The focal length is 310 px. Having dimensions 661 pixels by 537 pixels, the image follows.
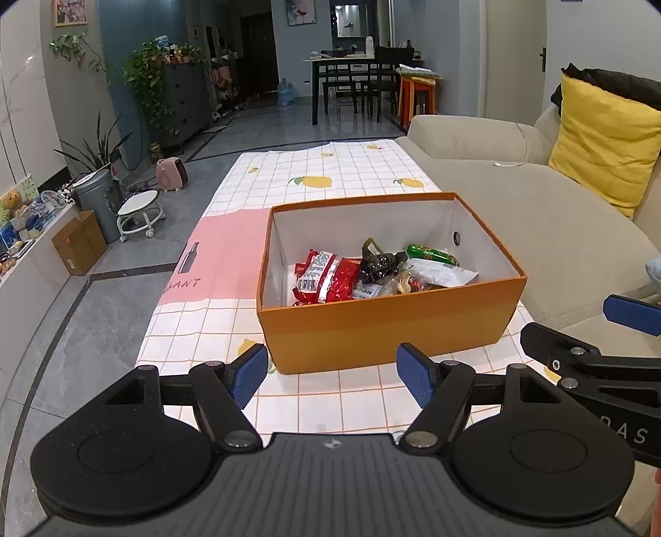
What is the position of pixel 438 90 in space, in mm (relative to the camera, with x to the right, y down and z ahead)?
(987, -1723, 2358)

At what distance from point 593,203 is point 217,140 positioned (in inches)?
126.37

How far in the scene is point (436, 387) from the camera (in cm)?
9.7

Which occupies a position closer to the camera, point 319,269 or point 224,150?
point 319,269

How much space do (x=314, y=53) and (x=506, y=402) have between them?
3832 mm

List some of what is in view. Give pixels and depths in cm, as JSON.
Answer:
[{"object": "pink heater", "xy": [171, 175], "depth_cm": 177.3}, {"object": "beige sofa", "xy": [537, 215], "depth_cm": 59.6}, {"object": "orange box", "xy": [384, 330], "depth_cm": 30.7}, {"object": "cardboard box", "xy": [79, 243], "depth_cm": 115.7}, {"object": "checked tablecloth", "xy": [322, 177], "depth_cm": 77.8}, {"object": "red packet", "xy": [326, 279], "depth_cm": 39.9}]

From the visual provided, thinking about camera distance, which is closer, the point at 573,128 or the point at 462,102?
the point at 573,128

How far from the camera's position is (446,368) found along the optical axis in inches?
3.89

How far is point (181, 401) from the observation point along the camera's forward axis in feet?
0.28

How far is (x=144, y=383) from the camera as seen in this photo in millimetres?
78

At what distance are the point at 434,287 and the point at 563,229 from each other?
42.6 centimetres

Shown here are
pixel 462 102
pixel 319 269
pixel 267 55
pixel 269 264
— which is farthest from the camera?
pixel 267 55

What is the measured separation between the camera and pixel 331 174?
30.97 inches

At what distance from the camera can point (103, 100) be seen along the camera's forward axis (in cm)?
159.3

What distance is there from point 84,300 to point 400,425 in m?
1.41

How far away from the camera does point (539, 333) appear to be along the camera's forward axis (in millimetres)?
125

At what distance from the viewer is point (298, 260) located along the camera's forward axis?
493mm

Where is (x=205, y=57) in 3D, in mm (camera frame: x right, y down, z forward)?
(-1907, -3293, 3479)
